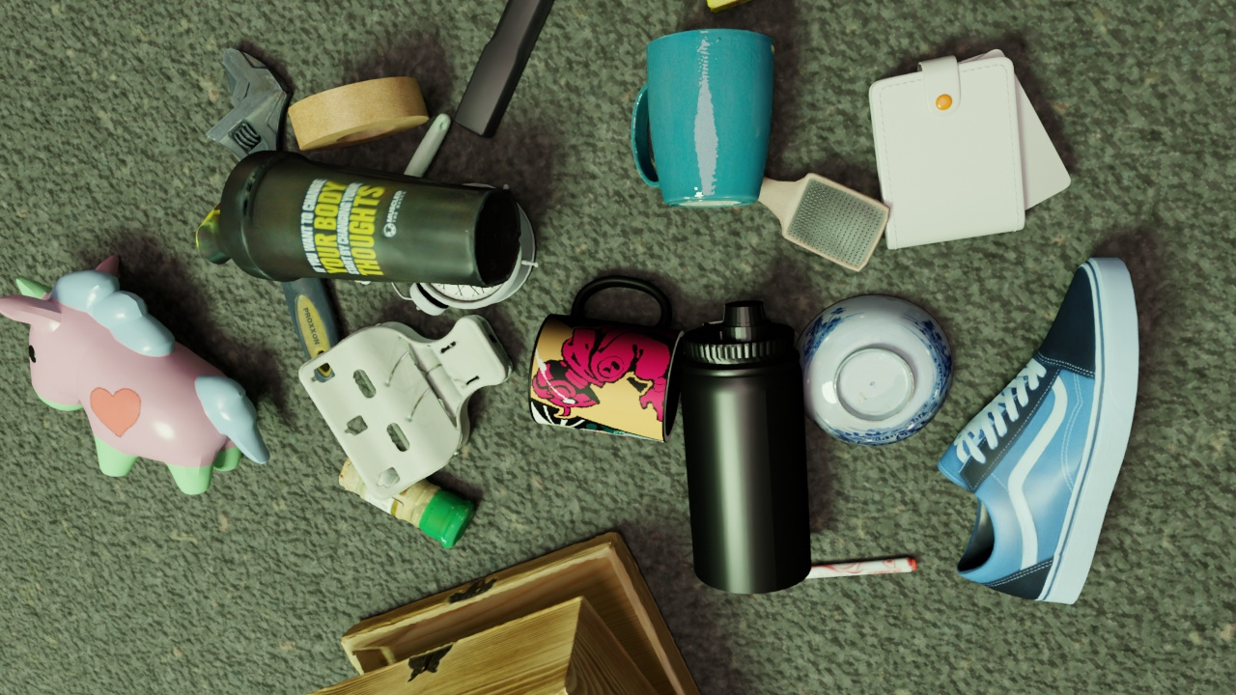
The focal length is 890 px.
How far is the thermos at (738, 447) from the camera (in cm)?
63.2
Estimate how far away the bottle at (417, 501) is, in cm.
73.2
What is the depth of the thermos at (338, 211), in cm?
62.6
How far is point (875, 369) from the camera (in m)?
0.600
